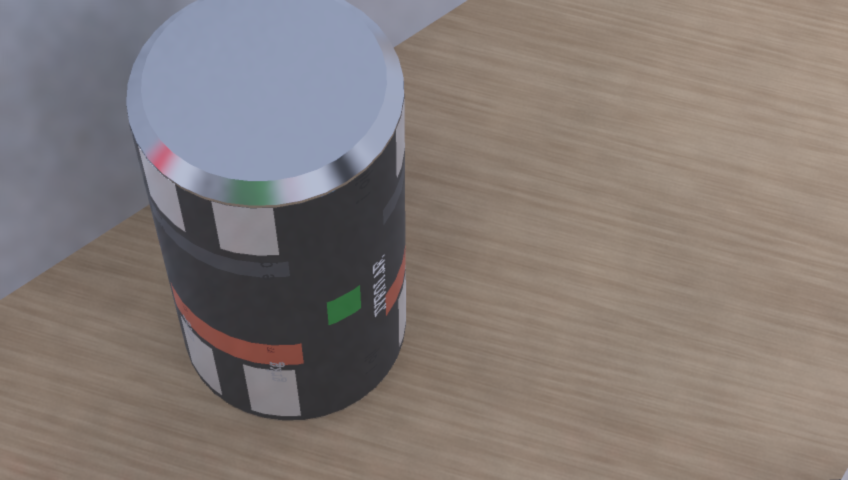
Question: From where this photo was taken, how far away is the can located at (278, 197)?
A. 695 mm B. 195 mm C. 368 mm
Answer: C. 368 mm

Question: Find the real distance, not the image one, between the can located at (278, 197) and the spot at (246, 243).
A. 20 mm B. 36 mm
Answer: A. 20 mm

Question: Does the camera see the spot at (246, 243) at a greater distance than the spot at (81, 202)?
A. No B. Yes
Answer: A. No

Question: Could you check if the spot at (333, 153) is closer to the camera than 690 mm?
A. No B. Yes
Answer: B. Yes

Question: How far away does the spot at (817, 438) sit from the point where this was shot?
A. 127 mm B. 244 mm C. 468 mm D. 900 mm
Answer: C. 468 mm

